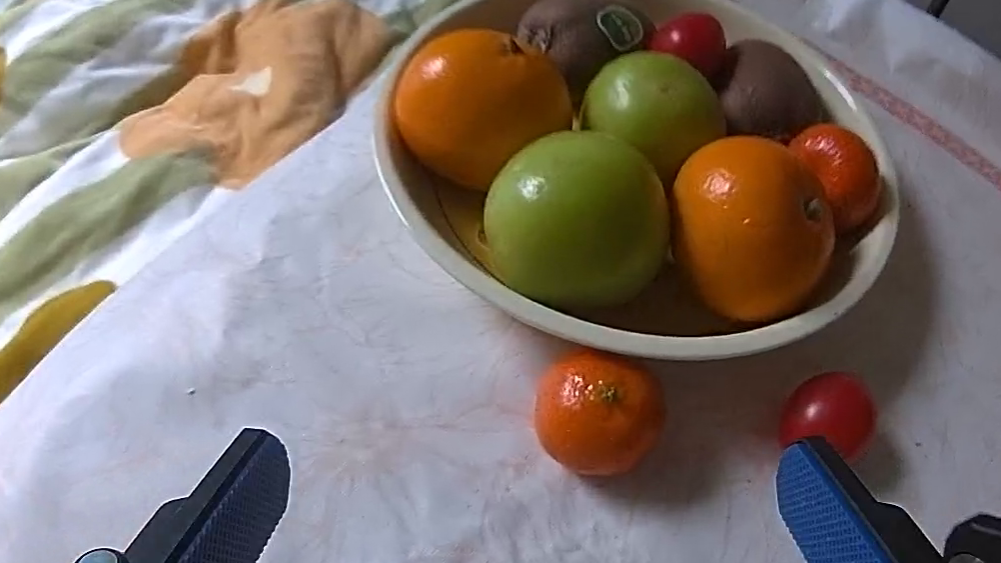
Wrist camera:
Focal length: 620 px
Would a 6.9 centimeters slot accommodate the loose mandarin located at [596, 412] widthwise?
Yes

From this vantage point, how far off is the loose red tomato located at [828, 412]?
About 16.4 centimeters

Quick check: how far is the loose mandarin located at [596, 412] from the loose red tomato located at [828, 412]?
About 7.1 centimeters

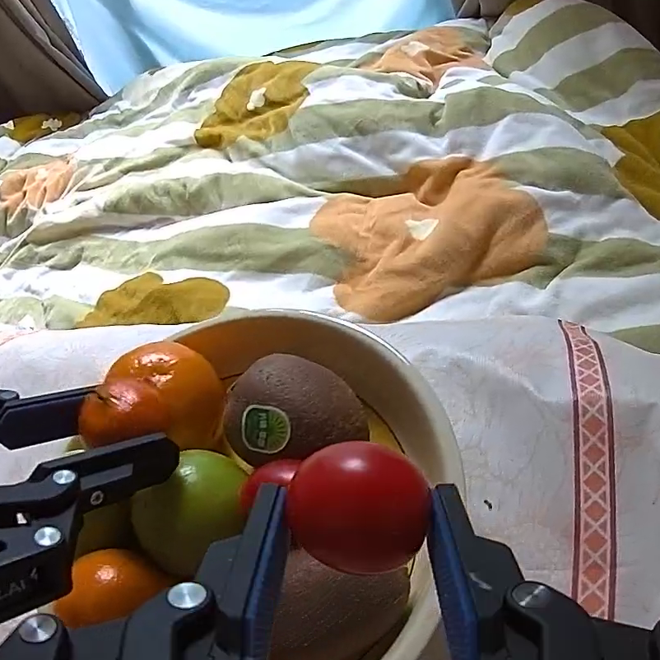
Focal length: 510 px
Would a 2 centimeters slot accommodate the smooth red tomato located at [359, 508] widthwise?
No

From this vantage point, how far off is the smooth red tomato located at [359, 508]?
About 10.3 centimeters

